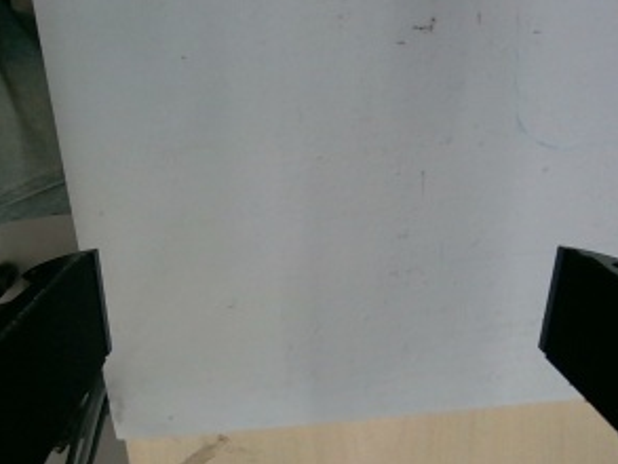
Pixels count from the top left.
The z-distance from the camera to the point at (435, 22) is 296 mm.
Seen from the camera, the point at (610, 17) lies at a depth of 307 mm.
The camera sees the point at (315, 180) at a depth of 308 mm.
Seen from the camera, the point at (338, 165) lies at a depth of 308 mm.
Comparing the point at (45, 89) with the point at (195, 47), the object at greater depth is the point at (45, 89).
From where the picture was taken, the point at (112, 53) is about 279 mm away.
